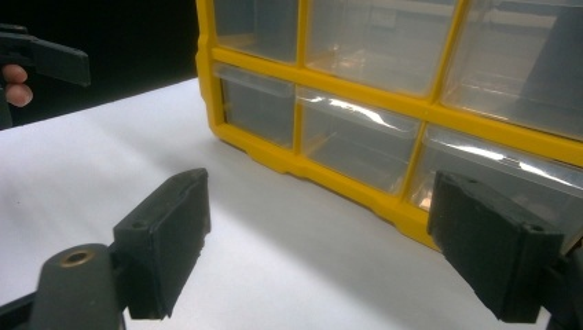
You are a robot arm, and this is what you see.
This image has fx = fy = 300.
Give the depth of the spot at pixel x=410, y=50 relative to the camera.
8.5 inches
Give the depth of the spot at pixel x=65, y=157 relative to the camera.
13.9 inches
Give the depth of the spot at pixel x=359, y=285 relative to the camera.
8.9 inches
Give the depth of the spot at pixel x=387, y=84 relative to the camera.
9.3 inches
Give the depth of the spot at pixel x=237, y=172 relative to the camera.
13.4 inches
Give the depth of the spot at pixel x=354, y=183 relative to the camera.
11.5 inches
